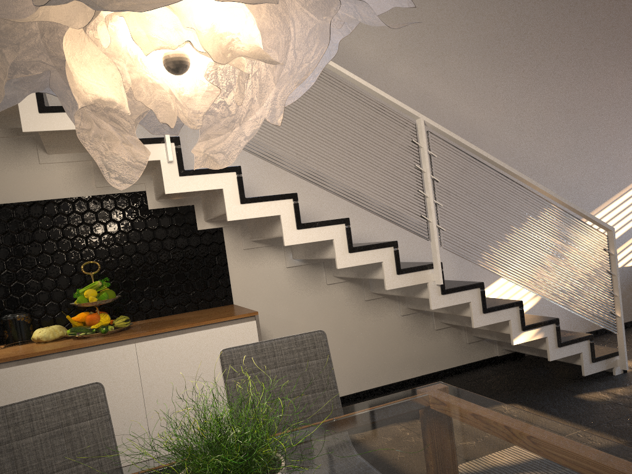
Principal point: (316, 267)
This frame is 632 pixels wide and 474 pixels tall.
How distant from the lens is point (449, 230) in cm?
331

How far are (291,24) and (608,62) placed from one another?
16.6 ft

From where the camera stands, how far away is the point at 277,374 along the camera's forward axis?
2.08 meters

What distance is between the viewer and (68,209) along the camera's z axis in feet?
11.0

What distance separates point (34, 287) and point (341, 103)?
2122 mm

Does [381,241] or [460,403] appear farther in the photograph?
[381,241]

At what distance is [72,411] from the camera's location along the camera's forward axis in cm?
171

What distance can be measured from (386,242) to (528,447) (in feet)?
6.41

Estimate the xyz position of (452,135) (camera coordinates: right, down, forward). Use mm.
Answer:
(819, -792, 3290)

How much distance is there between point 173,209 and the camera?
3.60 meters

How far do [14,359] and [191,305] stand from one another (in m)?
1.16

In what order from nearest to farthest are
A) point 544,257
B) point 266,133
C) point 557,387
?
point 266,133 < point 544,257 < point 557,387

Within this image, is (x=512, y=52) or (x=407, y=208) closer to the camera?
(x=407, y=208)

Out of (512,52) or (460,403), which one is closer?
(460,403)

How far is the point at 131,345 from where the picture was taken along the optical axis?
116 inches

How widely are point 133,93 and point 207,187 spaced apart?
158 cm

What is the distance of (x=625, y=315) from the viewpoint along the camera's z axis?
5.22m

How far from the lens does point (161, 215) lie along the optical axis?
357cm

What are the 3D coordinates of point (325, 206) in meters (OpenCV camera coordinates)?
(0.07, -0.45, 4.03)

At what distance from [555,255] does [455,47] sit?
1.96m

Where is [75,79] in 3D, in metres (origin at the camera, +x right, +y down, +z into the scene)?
(-0.49, -0.38, 1.10)

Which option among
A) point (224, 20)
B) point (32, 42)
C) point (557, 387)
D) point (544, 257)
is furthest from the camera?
point (557, 387)

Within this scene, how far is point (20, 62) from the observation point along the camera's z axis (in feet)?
3.63
